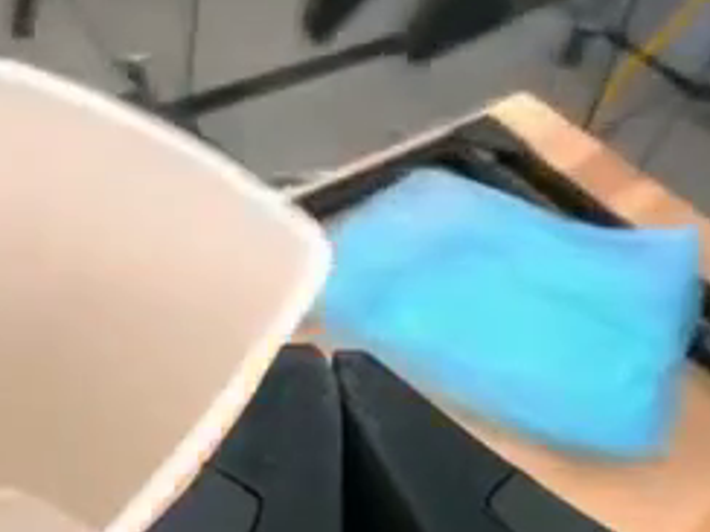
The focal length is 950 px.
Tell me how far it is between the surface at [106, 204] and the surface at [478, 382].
about 356 mm
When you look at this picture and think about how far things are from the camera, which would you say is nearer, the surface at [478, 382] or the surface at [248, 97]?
the surface at [478, 382]
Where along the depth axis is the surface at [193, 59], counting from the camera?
about 2288 mm
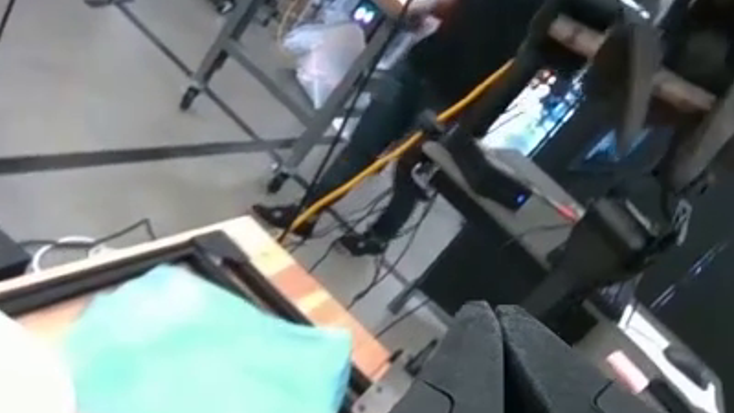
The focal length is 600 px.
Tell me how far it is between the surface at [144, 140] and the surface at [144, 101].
about 313 mm
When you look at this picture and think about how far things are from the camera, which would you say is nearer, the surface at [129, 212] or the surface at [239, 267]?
the surface at [239, 267]
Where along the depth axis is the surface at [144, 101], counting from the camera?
about 2655 mm
